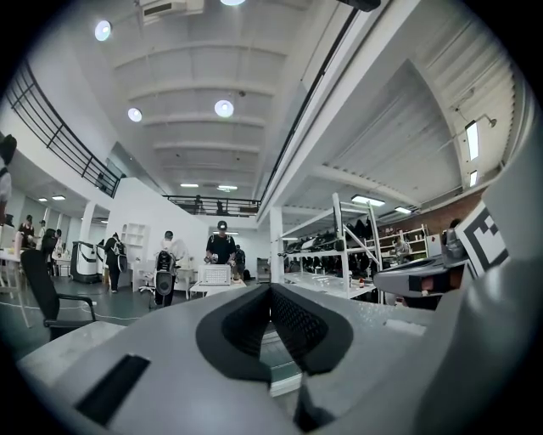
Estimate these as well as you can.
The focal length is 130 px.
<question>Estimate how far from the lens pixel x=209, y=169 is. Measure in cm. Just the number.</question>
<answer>565.1</answer>
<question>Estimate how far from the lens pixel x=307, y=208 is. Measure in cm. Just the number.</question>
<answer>404.2</answer>
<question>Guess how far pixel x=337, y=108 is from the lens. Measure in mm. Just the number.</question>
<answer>943</answer>
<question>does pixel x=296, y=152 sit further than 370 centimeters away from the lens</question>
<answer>No.</answer>
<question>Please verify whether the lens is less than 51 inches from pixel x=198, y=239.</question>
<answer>No.</answer>
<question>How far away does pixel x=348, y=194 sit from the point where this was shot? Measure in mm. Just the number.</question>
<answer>3188</answer>
